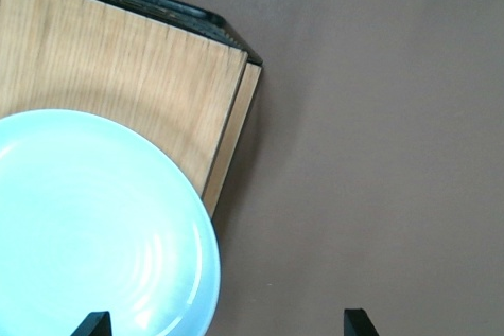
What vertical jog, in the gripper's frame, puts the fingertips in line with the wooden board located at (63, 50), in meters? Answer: 0.120 m up
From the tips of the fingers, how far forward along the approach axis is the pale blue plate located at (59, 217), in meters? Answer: 0.100 m
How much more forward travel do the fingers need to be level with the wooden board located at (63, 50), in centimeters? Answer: 9.3 cm
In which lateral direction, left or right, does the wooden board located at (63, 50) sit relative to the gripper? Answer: left
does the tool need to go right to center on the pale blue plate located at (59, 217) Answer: no
